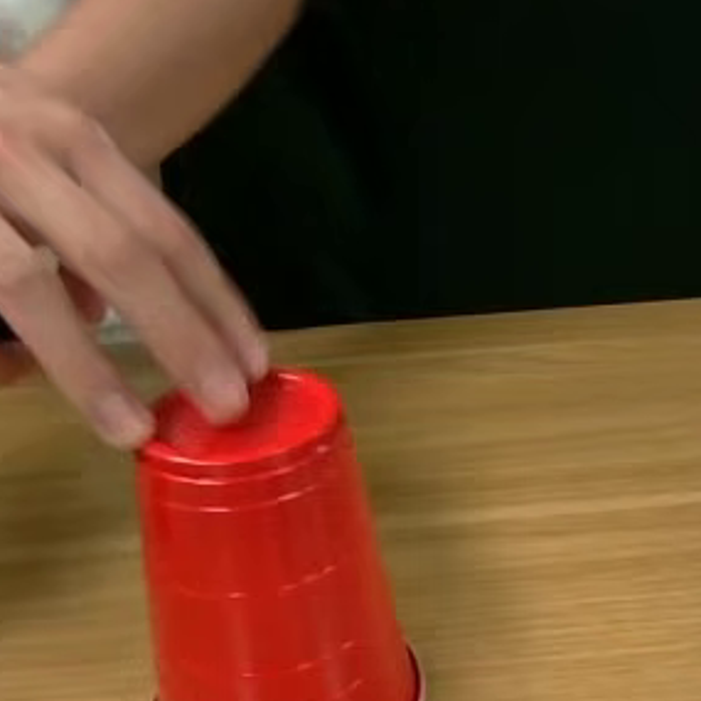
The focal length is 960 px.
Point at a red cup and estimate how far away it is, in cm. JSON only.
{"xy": [289, 682], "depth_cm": 28.6}
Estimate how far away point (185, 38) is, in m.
0.411
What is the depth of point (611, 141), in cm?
89.2
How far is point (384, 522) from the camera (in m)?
0.434
